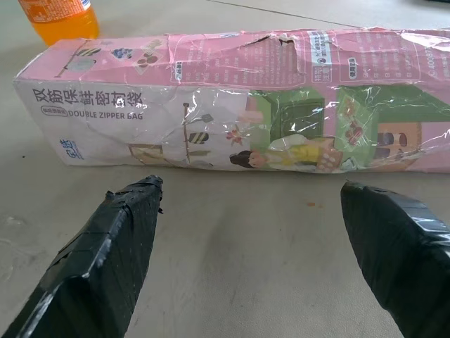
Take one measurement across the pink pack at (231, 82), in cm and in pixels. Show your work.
Physical size ≈ 7.6 cm
Edges: (231, 32), (232, 170)
Size in the image = √((232 − 231)² + (170 − 32)²) = 138 px
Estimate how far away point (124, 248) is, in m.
0.068
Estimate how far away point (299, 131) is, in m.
0.136
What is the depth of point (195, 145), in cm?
14.7
